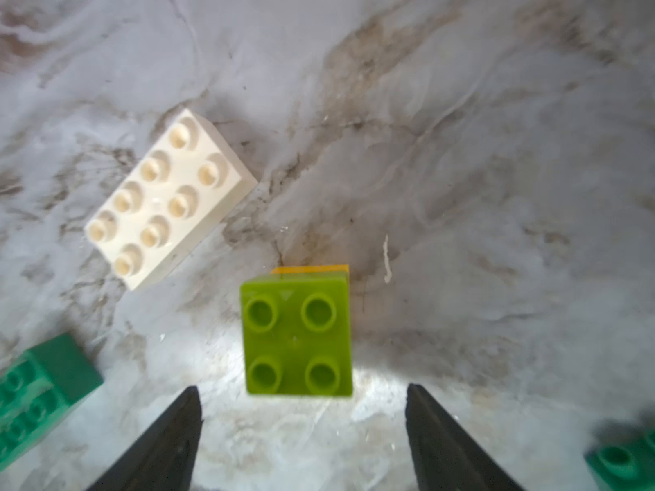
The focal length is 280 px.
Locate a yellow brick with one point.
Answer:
(311, 269)

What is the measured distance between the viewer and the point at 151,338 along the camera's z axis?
127 mm

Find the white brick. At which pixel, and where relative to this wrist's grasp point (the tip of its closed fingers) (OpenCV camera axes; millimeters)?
[169,199], offset (-50, -66, 1)

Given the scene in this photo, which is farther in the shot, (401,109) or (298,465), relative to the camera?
(298,465)

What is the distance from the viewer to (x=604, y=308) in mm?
111

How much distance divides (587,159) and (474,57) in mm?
52

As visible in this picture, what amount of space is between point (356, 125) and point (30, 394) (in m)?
0.180

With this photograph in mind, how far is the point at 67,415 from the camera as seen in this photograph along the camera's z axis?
0.419ft

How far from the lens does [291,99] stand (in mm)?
110

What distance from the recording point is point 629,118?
103 mm

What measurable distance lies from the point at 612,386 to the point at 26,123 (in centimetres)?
27.3

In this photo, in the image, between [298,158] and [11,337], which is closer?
[298,158]

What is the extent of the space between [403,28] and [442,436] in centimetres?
12.5

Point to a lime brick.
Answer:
[296, 336]

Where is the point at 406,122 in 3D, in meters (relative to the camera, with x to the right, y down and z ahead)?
(0.030, -0.044, 0.108)

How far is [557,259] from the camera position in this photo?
110mm

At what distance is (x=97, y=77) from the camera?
11.5 cm

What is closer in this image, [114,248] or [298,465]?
[114,248]

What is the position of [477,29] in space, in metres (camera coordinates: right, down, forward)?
(0.053, -0.072, 0.103)

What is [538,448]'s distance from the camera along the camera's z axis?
0.389 feet
